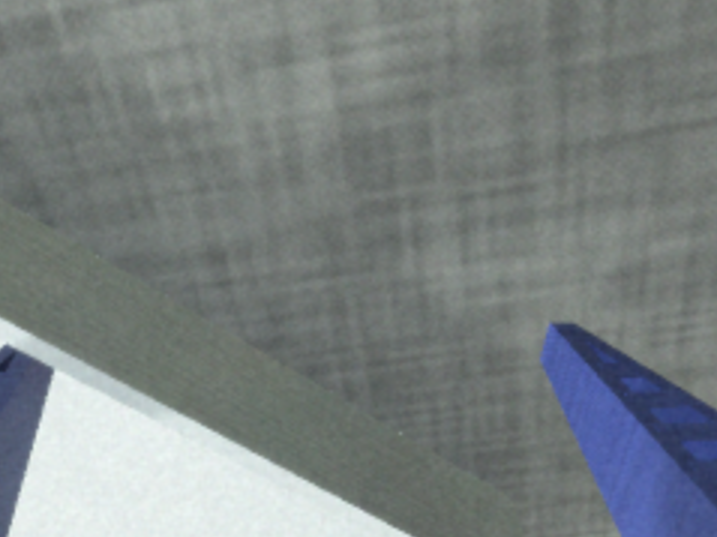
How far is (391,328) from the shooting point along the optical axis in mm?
135

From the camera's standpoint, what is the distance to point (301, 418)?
5.09 inches

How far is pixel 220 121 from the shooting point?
0.335ft

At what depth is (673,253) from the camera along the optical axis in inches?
5.20

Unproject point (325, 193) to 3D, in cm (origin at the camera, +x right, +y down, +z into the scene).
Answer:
(-0.6, -1.4, 11.4)

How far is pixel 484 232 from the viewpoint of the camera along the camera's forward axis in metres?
0.123

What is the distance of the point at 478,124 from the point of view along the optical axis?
0.110 metres

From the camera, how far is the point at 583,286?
134mm

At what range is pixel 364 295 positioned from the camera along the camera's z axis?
0.129 metres

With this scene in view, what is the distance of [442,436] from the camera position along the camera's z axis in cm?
15.5
